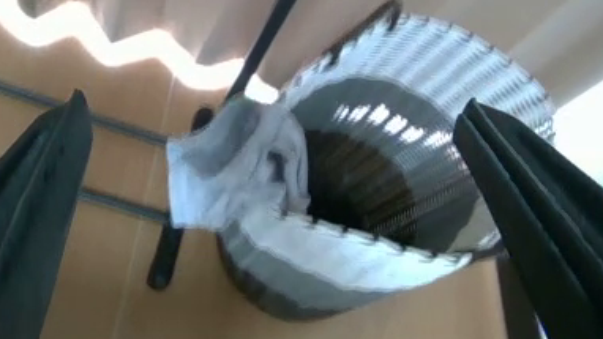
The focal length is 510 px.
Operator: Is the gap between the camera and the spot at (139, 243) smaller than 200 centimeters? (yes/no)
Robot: yes
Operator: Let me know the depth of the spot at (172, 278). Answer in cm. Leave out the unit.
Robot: 86.5
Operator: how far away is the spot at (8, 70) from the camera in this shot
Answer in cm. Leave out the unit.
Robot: 89.2
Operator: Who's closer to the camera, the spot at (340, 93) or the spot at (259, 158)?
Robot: spot at (259, 158)
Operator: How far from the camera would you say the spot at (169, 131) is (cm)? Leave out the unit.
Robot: 99.9
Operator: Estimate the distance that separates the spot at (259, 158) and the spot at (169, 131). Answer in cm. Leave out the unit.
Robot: 53.5
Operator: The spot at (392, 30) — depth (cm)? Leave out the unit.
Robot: 72.6
